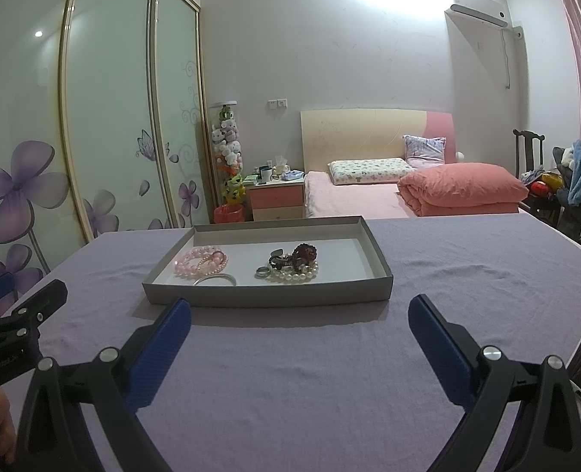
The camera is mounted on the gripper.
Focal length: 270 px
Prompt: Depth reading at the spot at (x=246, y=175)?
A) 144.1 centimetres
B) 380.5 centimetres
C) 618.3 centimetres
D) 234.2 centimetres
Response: D) 234.2 centimetres

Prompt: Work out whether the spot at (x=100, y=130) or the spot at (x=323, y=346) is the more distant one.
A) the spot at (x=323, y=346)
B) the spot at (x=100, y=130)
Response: B) the spot at (x=100, y=130)

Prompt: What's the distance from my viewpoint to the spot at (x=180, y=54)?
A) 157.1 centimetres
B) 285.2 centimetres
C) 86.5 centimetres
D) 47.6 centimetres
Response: A) 157.1 centimetres

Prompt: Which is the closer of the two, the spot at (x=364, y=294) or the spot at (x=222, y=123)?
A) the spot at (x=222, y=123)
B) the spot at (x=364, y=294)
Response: B) the spot at (x=364, y=294)

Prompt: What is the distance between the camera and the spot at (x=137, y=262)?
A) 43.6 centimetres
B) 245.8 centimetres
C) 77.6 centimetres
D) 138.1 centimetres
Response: A) 43.6 centimetres

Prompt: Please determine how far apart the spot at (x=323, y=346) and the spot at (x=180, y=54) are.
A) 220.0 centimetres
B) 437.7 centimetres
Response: A) 220.0 centimetres

